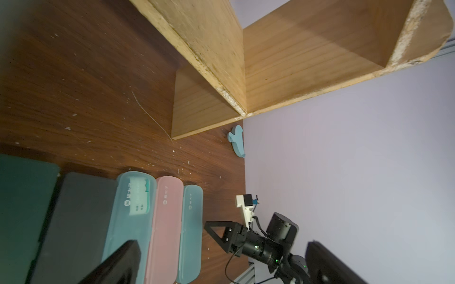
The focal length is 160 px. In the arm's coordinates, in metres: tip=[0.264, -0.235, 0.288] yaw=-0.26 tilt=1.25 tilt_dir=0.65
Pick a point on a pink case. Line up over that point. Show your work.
Pink case: at (161, 268)
Going straight down, the gripper lands at: (60, 233)
Gap right in the picture ≈ 0.179 m
Gap up in the picture ≈ -0.071 m
Picture right, in the arm's axes = (cos(yaw), sin(yaw)) = (cos(-0.26), sin(-0.26)) = (0.966, -0.257)
Picture up, in the arm's axes = (-sin(yaw), cos(yaw)) = (0.257, 0.966)
Move = gap right × picture right + gap up × picture up = 0.179 × (0.966, -0.257) + (-0.071) × (0.257, 0.966) = (0.155, -0.115) m
Goal = tip + move = (0.264, -0.235) + (0.155, -0.115) = (0.419, -0.350) m
Distance to move = √(0.155² + (-0.115)²) = 0.193 m
Lined up before the move (within 0.02 m)? 0.193 ≥ 0.02, so no
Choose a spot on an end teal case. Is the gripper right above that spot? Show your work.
End teal case: at (190, 253)
Going straight down, the gripper lands at: (60, 233)
Gap right in the picture ≈ 0.263 m
Gap up in the picture ≈ -0.057 m
Picture right, in the arm's axes = (cos(yaw), sin(yaw)) = (cos(-0.26), sin(-0.26)) = (0.966, -0.257)
Picture up, in the arm's axes = (-sin(yaw), cos(yaw)) = (0.257, 0.966)
Move = gap right × picture right + gap up × picture up = 0.263 × (0.966, -0.257) + (-0.057) × (0.257, 0.966) = (0.239, -0.123) m
Goal = tip + move = (0.264, -0.235) + (0.239, -0.123) = (0.503, -0.358) m
Distance to move = √(0.239² + (-0.123)²) = 0.269 m
Lined up (within 0.02 m)? 0.269 ≥ 0.02, so no
